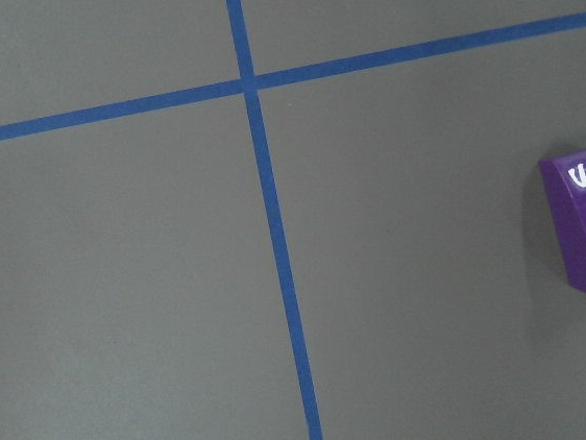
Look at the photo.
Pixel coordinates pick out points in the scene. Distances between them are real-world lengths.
[request] what is distance between point [576, 102] and point [296, 33]
No need to be exact.
[reply] 20 cm
[request] how far away is point [169, 243] from the camera in this shot
No need to be exact.
[reply] 35 cm
[request] If I'm looking through this camera, how far away is point [576, 102]? No need to be exact.
[reply] 34 cm
